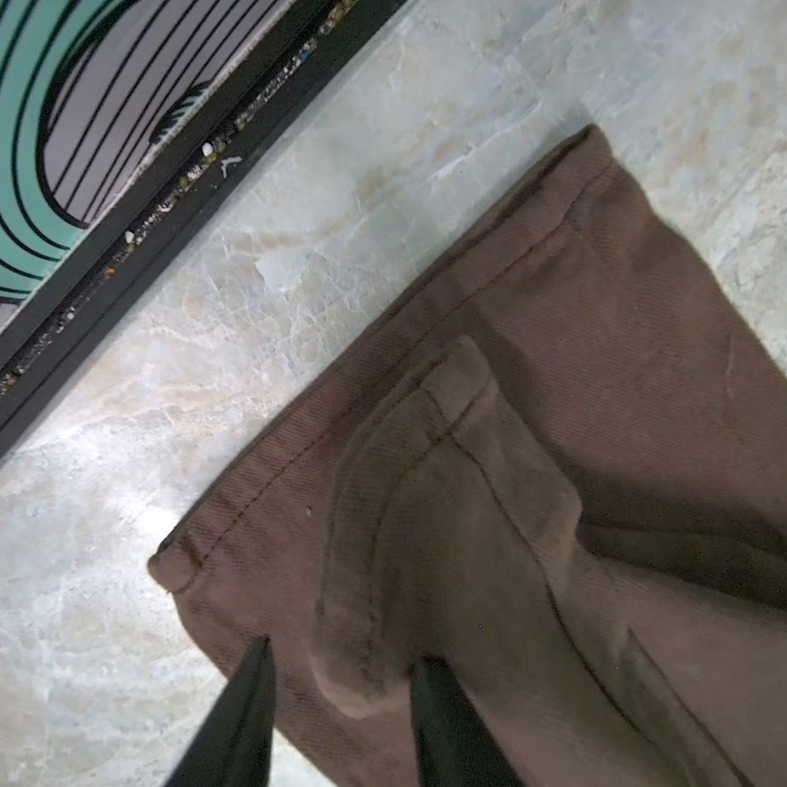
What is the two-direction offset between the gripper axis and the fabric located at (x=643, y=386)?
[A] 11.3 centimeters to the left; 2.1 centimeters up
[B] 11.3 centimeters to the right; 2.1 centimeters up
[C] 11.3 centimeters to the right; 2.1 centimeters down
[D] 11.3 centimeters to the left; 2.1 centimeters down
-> B
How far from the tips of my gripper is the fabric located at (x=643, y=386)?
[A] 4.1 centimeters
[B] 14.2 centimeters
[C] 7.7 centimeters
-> B
